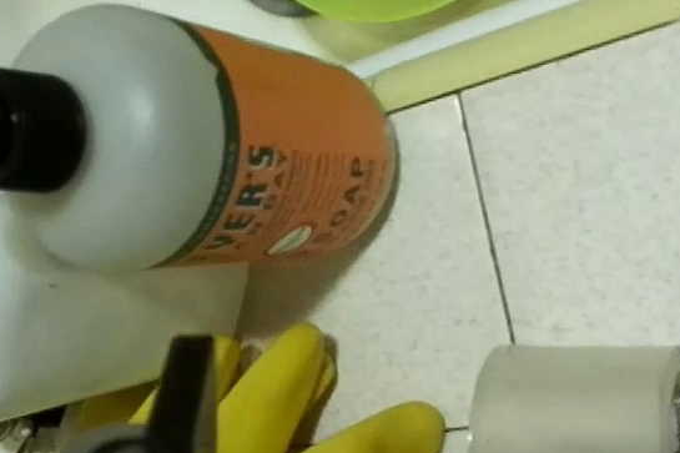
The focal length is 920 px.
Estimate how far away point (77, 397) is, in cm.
28.7
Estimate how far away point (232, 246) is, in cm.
24.6
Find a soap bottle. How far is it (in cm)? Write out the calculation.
Location: (187, 146)
Edges: (60, 258), (112, 5)
Span in the image = √((112 − 60)² + (258 − 5)²) = 258 px
Actual span ≈ 6.3 cm
Depth = focal length × actual span / span in the image = 920 × 6.3 / 258 = 22.5 cm
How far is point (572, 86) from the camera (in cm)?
27.7
